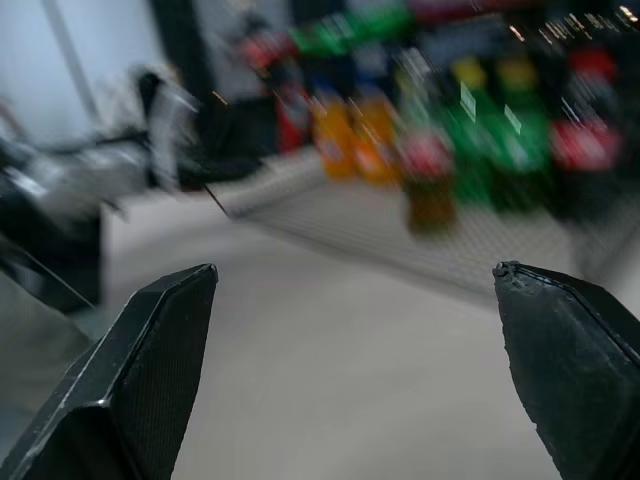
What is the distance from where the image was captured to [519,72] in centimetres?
37.0

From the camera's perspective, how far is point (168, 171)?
1.349 feet

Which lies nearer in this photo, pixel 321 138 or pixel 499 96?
pixel 499 96

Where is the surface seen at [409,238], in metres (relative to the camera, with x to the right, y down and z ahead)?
(0.105, -0.002, 0.435)

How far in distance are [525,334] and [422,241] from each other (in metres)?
0.349

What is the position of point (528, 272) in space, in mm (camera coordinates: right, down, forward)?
(47, 7, 86)

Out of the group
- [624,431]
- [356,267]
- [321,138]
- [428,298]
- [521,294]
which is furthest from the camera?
[321,138]

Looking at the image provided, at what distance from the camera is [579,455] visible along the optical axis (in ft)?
0.217

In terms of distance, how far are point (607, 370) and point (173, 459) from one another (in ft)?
0.243

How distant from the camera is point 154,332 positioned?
6.6 centimetres

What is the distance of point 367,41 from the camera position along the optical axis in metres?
0.388

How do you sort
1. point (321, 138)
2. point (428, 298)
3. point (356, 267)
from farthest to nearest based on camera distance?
point (321, 138), point (356, 267), point (428, 298)

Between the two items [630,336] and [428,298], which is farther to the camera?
[428,298]

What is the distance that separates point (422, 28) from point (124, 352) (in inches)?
15.15

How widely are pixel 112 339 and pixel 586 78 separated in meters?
0.419

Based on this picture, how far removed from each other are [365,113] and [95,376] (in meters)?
0.550

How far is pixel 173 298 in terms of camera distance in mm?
76

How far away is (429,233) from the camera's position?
40.7 cm

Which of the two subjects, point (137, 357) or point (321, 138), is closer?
point (137, 357)

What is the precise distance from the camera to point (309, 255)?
0.437 meters

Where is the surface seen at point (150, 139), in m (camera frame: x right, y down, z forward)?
(-0.171, -0.105, 0.409)

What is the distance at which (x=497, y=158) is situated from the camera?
0.399 meters

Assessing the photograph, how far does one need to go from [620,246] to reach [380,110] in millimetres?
332
